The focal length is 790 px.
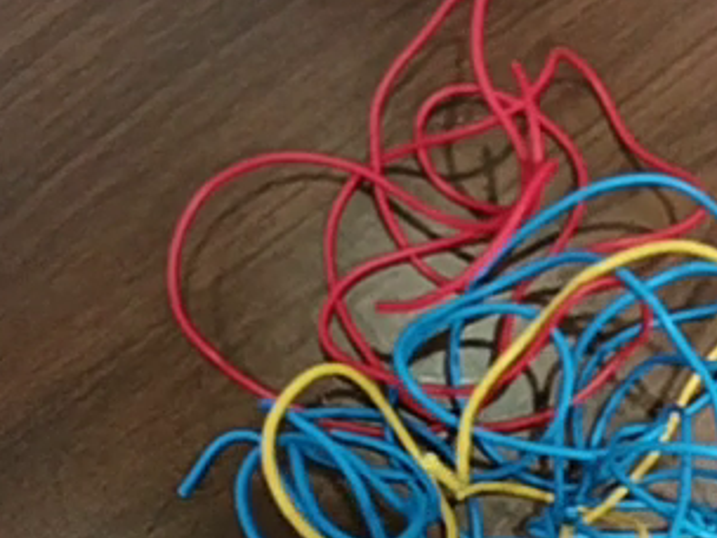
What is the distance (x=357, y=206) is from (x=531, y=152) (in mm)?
40

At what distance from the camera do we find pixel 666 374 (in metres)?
0.163

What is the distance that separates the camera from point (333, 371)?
14.5 cm

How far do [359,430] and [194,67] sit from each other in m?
0.094

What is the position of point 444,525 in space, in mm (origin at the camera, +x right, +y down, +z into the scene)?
(16, 51, 154)

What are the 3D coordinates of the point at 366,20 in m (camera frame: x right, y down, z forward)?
(0.001, -0.060, 0.186)

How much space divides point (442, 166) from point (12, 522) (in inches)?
4.99

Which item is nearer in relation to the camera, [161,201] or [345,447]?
[345,447]

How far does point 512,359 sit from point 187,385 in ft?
0.230

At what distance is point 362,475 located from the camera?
0.493ft

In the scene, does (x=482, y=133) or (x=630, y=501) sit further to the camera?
(x=482, y=133)

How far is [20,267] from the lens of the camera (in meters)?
0.176

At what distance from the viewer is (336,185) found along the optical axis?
0.177m

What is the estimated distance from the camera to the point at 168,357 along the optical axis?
0.557ft

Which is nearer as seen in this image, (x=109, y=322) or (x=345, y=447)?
(x=345, y=447)

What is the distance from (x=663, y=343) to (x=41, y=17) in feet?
0.570

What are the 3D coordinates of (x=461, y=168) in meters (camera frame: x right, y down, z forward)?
(0.023, -0.022, 0.176)

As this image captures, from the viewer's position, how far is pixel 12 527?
16.2 cm

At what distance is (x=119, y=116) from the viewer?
184 millimetres

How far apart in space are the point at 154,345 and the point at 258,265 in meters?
0.029

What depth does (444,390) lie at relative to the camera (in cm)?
16.0
